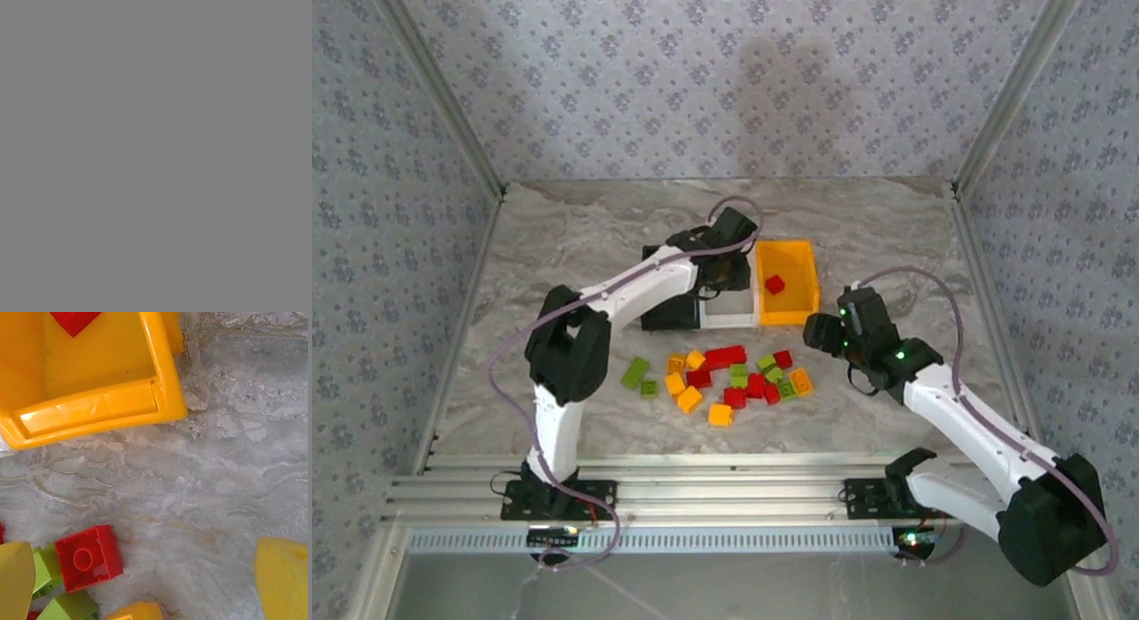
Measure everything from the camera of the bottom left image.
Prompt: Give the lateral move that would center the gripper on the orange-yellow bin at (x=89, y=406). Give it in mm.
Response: 31 mm to the left

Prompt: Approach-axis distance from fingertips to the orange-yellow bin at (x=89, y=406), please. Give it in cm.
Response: Approx. 11.7 cm

